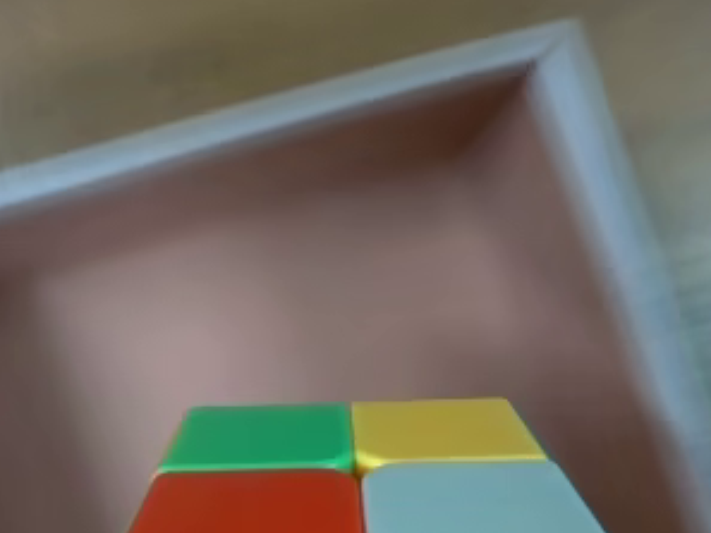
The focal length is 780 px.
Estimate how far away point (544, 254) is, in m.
0.26
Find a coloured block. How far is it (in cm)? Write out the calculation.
Position in the image: (242, 436)
Edge pixels: (176, 436), (351, 438)
Apparent span = sqrt((351 - 176)^2 + (438 - 436)^2) = 175 px
Physical span ≈ 2.4 cm
Distance from the camera = focal length * physical span / apparent span = 780 * 2.4 / 175 = 10.7 cm
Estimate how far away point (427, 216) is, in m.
0.27
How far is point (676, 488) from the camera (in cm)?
25.8
